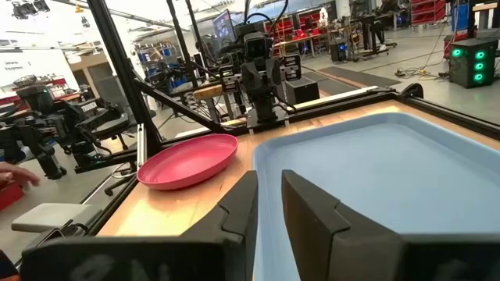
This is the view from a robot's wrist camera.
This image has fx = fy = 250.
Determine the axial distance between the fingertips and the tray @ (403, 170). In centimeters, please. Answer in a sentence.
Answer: Along the gripper's pointing direction, the tray @ (403, 170) lies ahead of the fingertips by 25.9 centimeters.
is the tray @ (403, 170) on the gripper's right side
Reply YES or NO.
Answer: YES
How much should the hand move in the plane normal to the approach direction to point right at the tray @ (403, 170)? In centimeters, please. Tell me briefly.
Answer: You'd move 23.2 centimeters to the right and 12.7 centimeters down.
